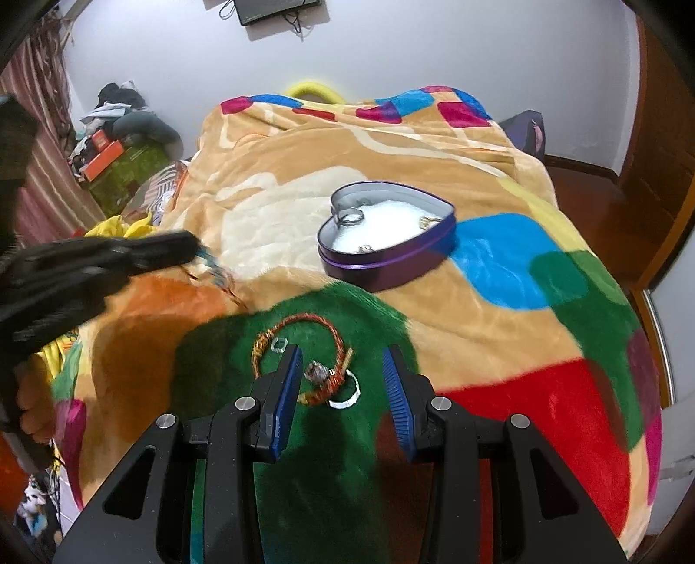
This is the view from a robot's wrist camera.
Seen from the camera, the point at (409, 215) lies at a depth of 0.198 m.
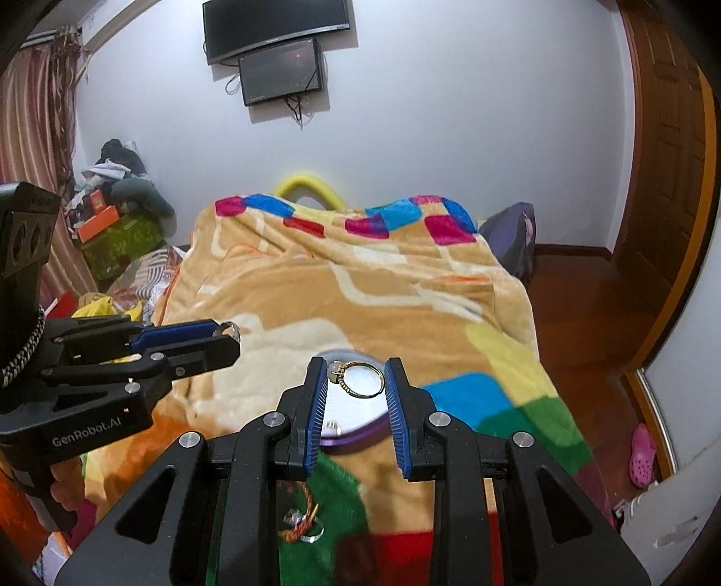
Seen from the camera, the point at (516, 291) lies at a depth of 0.444 m.
